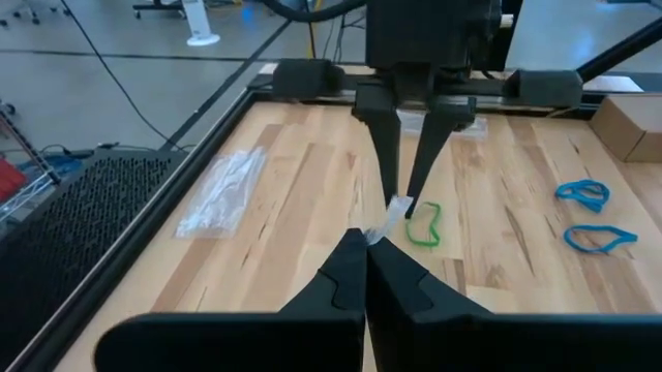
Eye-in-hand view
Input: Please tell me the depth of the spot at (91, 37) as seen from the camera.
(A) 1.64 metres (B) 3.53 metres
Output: (B)
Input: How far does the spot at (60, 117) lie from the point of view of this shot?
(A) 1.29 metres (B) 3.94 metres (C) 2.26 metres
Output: (C)
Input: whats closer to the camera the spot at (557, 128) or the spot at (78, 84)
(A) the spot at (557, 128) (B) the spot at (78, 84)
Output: (A)
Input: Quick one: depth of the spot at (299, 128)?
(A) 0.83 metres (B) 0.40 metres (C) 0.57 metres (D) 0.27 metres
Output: (C)
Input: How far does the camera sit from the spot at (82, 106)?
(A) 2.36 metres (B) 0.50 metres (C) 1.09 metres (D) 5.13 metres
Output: (A)
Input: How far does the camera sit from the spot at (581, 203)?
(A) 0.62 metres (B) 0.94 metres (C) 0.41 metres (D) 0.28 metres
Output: (C)
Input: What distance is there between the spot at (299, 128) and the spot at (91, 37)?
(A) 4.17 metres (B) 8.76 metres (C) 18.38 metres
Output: (A)
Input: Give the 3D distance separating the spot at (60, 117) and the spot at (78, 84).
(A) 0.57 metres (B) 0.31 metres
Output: (A)
